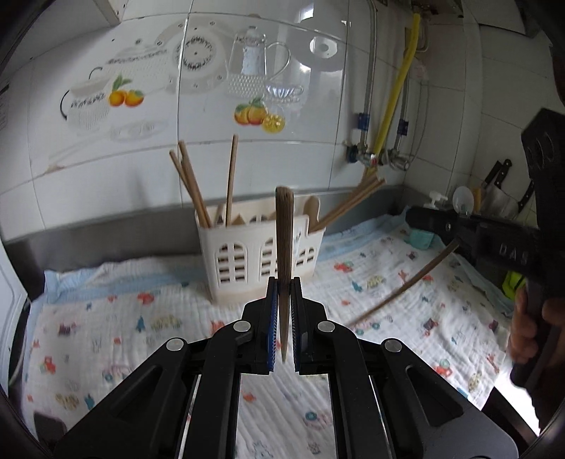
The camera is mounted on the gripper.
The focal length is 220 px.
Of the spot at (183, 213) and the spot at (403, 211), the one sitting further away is the spot at (403, 211).
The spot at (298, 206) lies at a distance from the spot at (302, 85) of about 9.5 in.
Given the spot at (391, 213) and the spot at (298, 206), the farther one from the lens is the spot at (391, 213).
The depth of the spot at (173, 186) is 13.8 in.
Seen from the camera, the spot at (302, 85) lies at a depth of 14.2 in.
